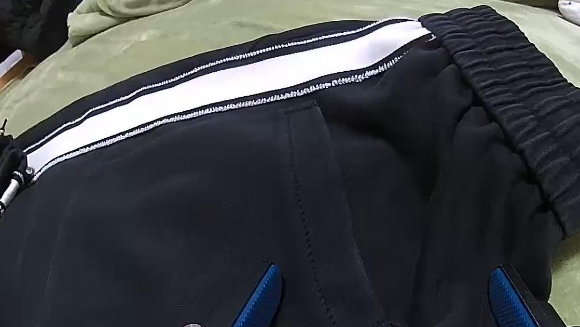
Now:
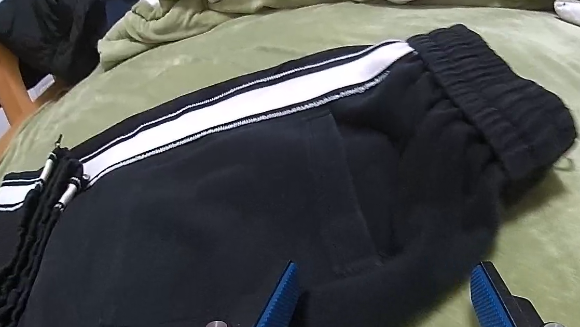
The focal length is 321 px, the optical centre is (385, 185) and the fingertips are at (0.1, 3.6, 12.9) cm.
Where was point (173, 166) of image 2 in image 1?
[121, 163]
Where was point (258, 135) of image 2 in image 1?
[223, 130]
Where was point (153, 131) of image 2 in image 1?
[103, 118]
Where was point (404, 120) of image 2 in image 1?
[421, 128]
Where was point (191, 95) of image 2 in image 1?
[148, 75]
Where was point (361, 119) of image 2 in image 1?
[359, 120]
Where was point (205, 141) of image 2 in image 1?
[159, 133]
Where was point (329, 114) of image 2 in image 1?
[315, 107]
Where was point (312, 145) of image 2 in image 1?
[290, 147]
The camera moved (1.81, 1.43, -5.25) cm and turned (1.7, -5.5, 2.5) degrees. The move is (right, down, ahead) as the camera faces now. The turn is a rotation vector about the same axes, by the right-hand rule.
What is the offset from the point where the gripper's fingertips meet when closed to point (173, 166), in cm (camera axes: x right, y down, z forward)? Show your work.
Match in image 1: (121, 163)
Lens distortion: too large to triangulate
Depth by eye ≈ 20.6 cm
Right of the camera ≈ -16.2 cm
Down from the camera ≈ -1.4 cm
From the fingertips = (right, down, depth) − fingertips = (-16.2, -1.4, 20.6) − (0.1, 3.6, 12.9) = (-16.3, -5.0, 7.7) cm
Would the fingertips close on that exact spot? no
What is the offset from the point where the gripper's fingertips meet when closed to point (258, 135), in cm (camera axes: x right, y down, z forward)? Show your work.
Match in image 1: (223, 130)
Lens distortion: significant, but it mostly cancels in the depth
With the camera's turn undone = (223, 130) rotated by (-1.7, 5.5, -2.5) degrees = (259, 148)
Disparity in y = 148 − 135 = 13 px
Pixels from centre = 148 − 185 = -37 px
Depth = (focal length × move down − pixels from centre × move ahead) / disparity = (321 × 1.43 − (-37) × (-5.25)) / 13 = (459.03 − 194.25) / 13 = 264.78 / 13 = 20.4 cm
Right of the camera ≈ -8.6 cm
Down from the camera ≈ -3.3 cm
From the fingertips = (right, down, depth) − fingertips = (-8.6, -3.3, 20.4) − (0.1, 3.6, 12.9) = (-8.7, -6.9, 7.5) cm
Would the fingertips close on that exact spot? no
